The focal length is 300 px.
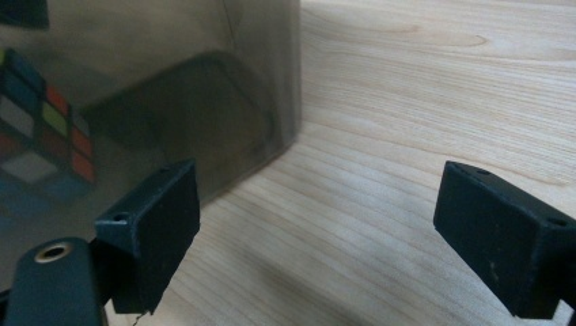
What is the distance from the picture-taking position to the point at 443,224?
9.1 centimetres

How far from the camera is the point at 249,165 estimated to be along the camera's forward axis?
154 millimetres

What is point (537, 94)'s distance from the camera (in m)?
0.15

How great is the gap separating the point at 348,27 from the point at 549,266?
0.636 ft

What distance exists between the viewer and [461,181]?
0.08 m

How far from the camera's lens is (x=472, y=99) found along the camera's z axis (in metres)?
0.16

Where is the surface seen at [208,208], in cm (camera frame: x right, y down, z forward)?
(-3.8, 2.2, 14.3)

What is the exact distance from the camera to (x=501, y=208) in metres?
0.07

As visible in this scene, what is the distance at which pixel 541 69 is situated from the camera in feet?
0.54

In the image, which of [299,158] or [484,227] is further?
[299,158]

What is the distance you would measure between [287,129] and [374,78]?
0.07 m

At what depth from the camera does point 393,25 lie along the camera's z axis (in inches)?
8.17

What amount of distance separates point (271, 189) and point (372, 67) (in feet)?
0.34

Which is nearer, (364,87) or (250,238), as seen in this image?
(250,238)

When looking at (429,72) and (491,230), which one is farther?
(429,72)

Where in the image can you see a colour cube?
(46, 128)

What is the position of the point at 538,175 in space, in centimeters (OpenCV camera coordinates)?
(11.0, 0.6, 12.8)

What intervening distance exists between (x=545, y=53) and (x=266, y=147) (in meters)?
0.17
